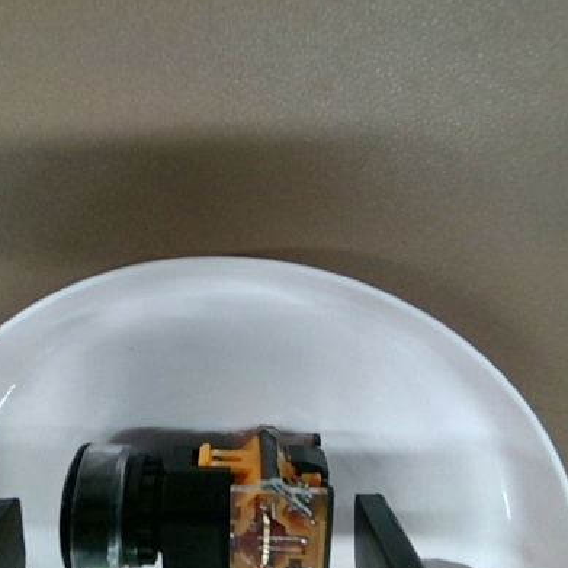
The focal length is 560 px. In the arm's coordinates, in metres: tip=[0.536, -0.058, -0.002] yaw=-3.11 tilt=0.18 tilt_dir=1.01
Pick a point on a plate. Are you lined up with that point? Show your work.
Plate: at (182, 343)
Going straight down, the gripper lands at: (188, 506)
Error right in the picture ≈ 0.000 m
Error up in the picture ≈ 0.050 m
Picture right, in the arm's axes = (cos(yaw), sin(yaw)) = (cos(-3.11), sin(-3.11)) = (-1.000, -0.032)
Picture up, in the arm's axes = (-sin(yaw), cos(yaw)) = (0.032, -1.000)
Move = error right * picture right + error up * picture up = 0.000 * (-1.000, -0.032) + 0.050 * (0.032, -1.000) = (0.002, -0.050) m
Target = tip + move = (0.536, -0.058) + (0.002, -0.050) = (0.538, -0.108) m
Length of the move = sqrt(0.002^2 + (-0.050)^2) = 0.050 m
Lined up (within 0.02 m)? 0.050 >= 0.02, so no
